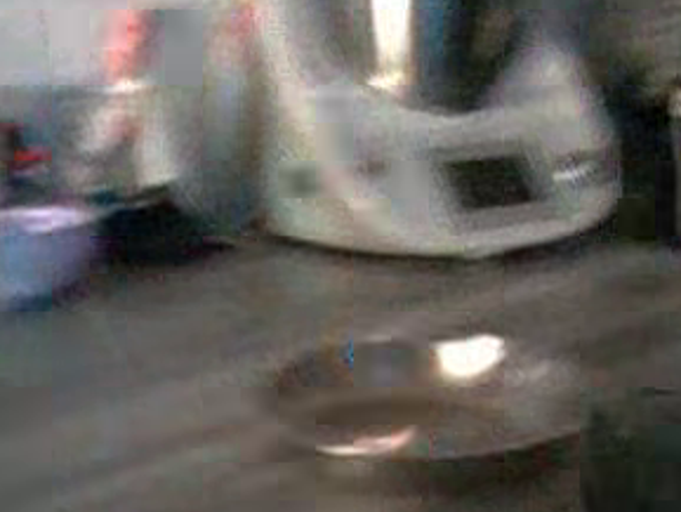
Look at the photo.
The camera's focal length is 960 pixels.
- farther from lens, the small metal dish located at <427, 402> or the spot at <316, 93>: spot at <316, 93>
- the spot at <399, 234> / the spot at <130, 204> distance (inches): 9.7
